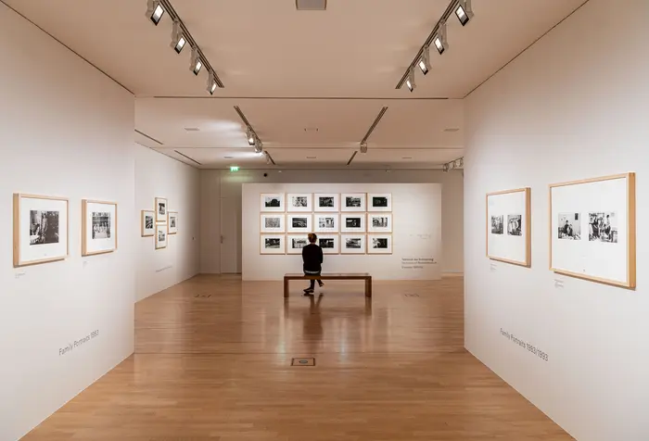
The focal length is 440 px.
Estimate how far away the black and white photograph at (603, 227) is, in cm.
356.1
